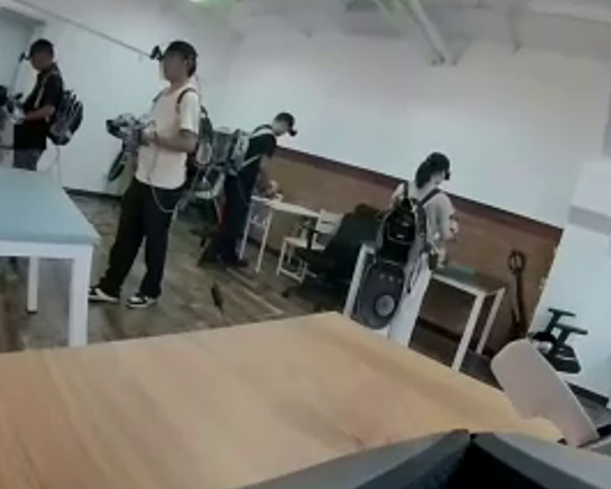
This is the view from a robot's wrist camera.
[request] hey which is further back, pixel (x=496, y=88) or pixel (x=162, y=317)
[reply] pixel (x=496, y=88)
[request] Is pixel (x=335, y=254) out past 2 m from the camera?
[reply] yes
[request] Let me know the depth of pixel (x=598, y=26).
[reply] 1.90 m
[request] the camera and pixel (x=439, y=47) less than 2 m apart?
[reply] no
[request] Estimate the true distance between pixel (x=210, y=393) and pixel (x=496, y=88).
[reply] 3.53 m
